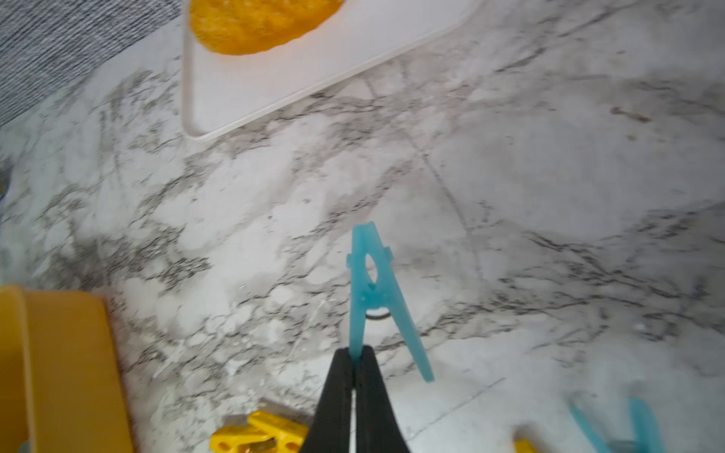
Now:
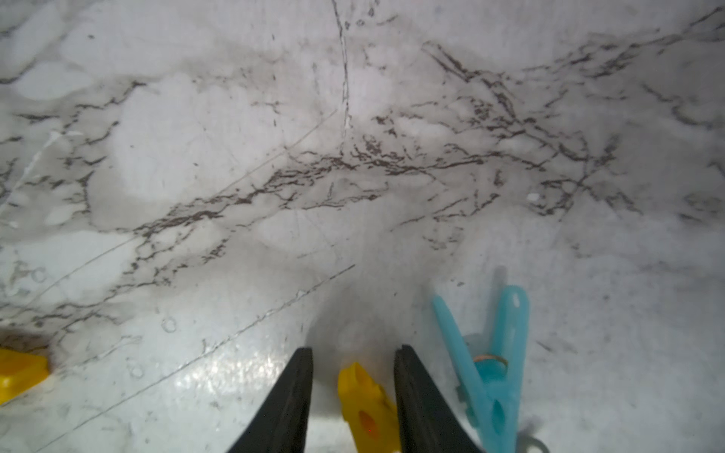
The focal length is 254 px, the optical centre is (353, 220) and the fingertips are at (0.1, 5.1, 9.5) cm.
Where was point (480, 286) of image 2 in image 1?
[613, 398]
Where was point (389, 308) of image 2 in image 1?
[538, 413]
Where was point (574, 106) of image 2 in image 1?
[652, 259]
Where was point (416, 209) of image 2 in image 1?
[542, 338]
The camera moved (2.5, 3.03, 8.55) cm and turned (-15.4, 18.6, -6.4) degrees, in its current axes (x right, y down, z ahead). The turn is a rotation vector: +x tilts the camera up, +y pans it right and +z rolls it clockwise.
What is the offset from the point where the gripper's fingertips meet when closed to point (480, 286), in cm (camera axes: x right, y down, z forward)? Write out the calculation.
Same point in image 1: (613, 398)
Lens distortion: small, but non-square pixels can throw off triangulation
Depth by eye ≈ 9.5 cm
Right of the camera ≈ 4.8 cm
Down from the camera ≈ 2.3 cm
Offset = (right, down, depth) - fingertips = (4.8, 2.3, 9.5) - (0.1, 5.1, 9.5) = (4.7, -2.8, 0.0) cm
Between the fingers? no
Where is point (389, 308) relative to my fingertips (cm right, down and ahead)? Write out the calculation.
Same point in image 1: (538, 413)
Lens distortion: small, but non-square pixels can throw off triangulation
Depth by eye ≈ 9.6 cm
Right of the camera ≈ 1.4 cm
Down from the camera ≈ 3.1 cm
Offset = (right, down, depth) - fingertips = (1.4, 3.1, 9.6) - (0.1, 5.1, 9.5) = (1.3, -2.0, 0.1) cm
Between the fingers? maybe
